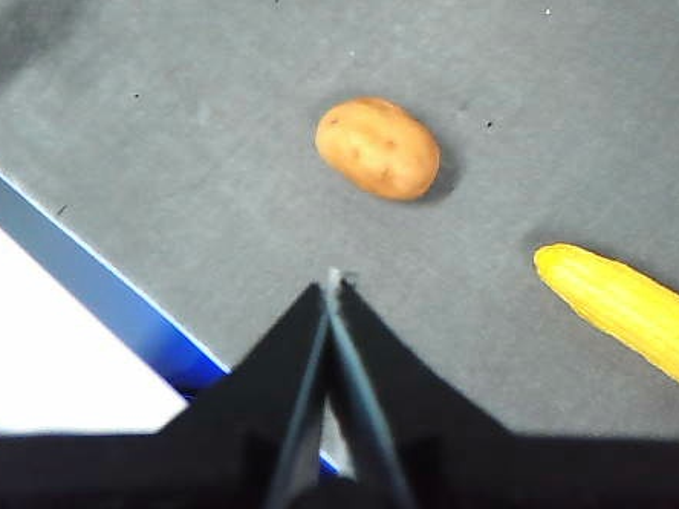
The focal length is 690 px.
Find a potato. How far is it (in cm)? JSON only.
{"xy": [369, 138], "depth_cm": 46.2}
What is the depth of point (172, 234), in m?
0.502
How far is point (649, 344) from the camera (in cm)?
39.9
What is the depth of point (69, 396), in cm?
45.1
